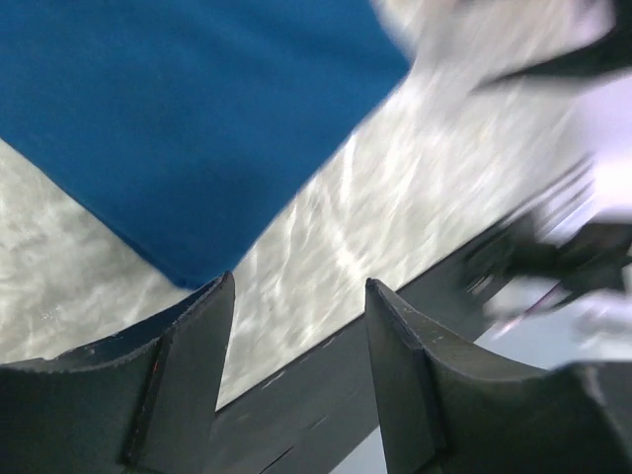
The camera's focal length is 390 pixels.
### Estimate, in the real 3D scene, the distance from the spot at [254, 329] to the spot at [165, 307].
It comes to 7.0 centimetres.

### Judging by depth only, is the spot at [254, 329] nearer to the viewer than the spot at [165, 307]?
no

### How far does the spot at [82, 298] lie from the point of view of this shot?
About 21.5 centimetres.

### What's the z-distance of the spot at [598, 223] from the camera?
Roughly 41.7 centimetres from the viewpoint.

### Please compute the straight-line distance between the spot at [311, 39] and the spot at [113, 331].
About 24.0 centimetres apart.

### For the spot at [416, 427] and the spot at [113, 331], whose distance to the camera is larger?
The spot at [113, 331], I'd say.

